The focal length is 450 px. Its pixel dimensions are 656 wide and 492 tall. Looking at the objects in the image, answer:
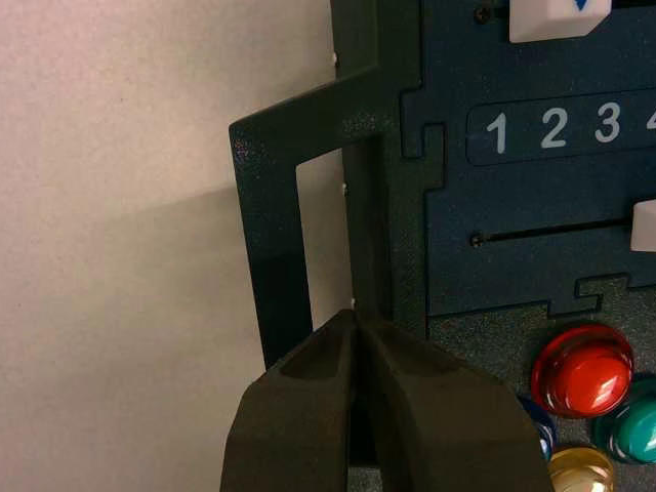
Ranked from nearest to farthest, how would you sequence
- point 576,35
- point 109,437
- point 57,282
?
point 576,35 → point 57,282 → point 109,437

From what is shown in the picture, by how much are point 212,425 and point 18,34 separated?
194mm

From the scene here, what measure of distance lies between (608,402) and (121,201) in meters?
0.193

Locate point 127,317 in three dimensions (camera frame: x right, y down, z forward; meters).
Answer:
(-0.093, 0.033, 0.205)

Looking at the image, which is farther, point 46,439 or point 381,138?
point 46,439

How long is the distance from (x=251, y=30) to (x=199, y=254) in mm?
97

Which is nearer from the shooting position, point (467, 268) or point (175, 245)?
point (467, 268)

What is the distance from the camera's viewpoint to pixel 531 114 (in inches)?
4.36

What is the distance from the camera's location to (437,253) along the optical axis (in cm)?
12.0

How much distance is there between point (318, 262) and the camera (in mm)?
208

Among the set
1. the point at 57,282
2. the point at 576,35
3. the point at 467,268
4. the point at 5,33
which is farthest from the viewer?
the point at 57,282

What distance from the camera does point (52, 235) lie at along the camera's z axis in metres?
0.189

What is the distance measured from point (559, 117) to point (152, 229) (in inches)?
6.29

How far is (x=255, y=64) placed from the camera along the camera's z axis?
0.177 m

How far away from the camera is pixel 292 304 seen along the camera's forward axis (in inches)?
4.75

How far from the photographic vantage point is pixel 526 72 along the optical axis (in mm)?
107

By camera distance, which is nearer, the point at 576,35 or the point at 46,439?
the point at 576,35

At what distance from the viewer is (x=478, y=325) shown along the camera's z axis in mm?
129

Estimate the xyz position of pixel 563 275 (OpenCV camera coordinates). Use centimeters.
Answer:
(6.8, 0.8, 12.7)

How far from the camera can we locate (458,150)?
112mm

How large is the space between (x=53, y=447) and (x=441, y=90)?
0.815 feet

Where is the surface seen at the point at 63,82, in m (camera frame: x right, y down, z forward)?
(-0.103, -0.064, 0.171)

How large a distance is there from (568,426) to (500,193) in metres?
0.088
